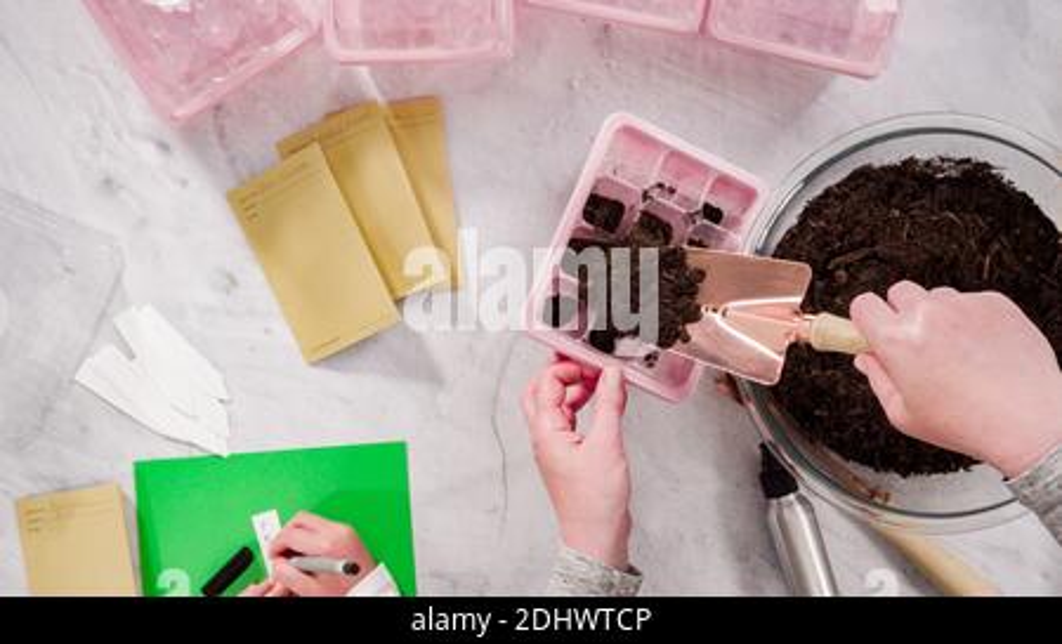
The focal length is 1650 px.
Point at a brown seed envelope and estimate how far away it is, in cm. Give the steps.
Location: (315, 255)
Endpoints: (274, 168), (355, 343)
Size in pixels = sqrt((355 - 274)^2 + (343 - 168)^2) = 193 px
True size ≈ 14.6 cm
Depth = focal length * true size / size in pixels = 1650 * 14.6 / 193 = 124.8 cm
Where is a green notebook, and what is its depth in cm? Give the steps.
Location: (253, 487)
Endpoints: (140, 524), (407, 494)
Size in pixels = sqrt((407 - 140)^2 + (524 - 494)^2) = 269 px
True size ≈ 20.7 cm
Depth = focal length * true size / size in pixels = 1650 * 20.7 / 269 = 127.0 cm
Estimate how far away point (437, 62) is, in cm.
123.0
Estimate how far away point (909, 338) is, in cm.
107.3
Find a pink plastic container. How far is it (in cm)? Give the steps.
Location: (626, 182)
Endpoints: (588, 364), (680, 140)
Size in pixels = sqrt((680 - 588)^2 + (364 - 140)^2) = 242 px
True size ≈ 17.5 cm
Depth = focal length * true size / size in pixels = 1650 * 17.5 / 242 = 119.3 cm
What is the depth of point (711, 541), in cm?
126.4
